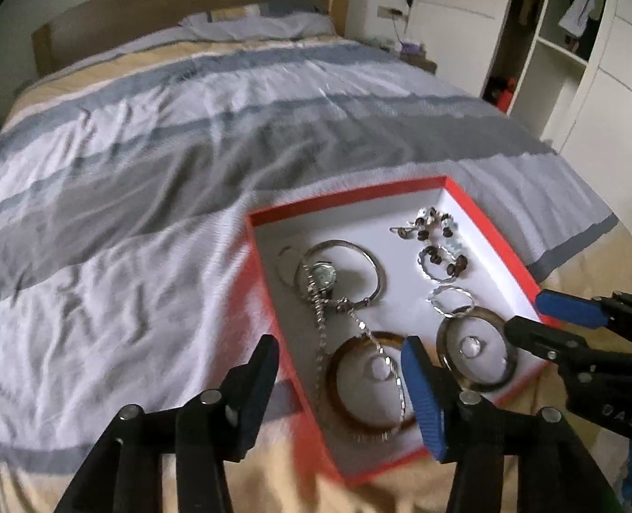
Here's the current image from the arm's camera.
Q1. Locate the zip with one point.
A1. There isn't a zip in this view.

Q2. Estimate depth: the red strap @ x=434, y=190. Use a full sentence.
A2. I can't answer that: there isn't a red strap in the photo.

Q3. Find a red box and give the pixel.
A3. x=347, y=198

Q4. Do you see a striped duvet anywhere? Return a boolean.
A4. True

